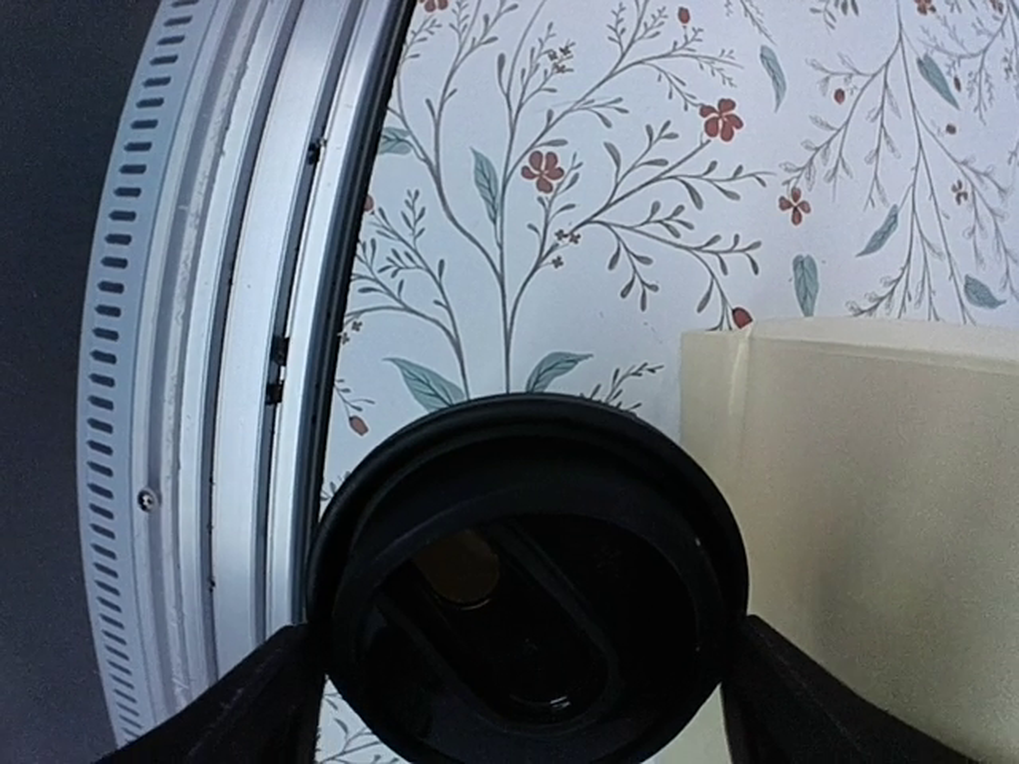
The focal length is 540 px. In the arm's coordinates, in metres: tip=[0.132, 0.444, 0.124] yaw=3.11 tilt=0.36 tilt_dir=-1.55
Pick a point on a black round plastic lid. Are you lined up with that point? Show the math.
Black round plastic lid: at (529, 573)
Going straight down, the gripper lands at: (519, 655)
Error right in the picture: about 0.002 m
Error up in the picture: about 0.021 m
Picture right, in the arm's axes = (cos(yaw), sin(yaw)) = (cos(3.11), sin(3.11)) = (-1.000, 0.032)
Picture up, in the arm's axes = (-sin(yaw), cos(yaw)) = (-0.032, -1.000)
Move = error right * picture right + error up * picture up = 0.002 * (-1.000, 0.032) + 0.021 * (-0.032, -1.000) = (-0.003, -0.021) m
New position = tip + move = (0.132, 0.444) + (-0.003, -0.021) = (0.129, 0.423) m
Length of the move = sqrt((-0.003)^2 + (-0.021)^2) = 0.021 m
Lined up (within 0.02 m)? 0.021 >= 0.02, so no
